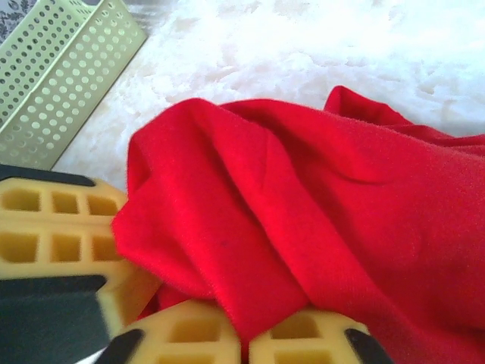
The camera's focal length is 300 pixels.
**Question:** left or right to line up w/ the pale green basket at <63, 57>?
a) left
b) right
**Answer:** a

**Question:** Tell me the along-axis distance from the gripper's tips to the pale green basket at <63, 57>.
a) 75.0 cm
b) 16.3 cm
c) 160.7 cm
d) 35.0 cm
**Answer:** d

